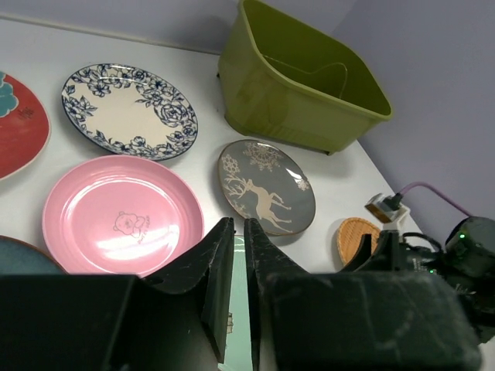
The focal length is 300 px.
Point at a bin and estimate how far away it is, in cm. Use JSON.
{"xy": [298, 88], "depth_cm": 51.9}
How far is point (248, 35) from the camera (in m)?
0.532
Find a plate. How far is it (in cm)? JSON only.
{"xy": [121, 214], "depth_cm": 40.8}
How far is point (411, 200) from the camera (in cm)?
81.7
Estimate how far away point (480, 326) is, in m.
0.427
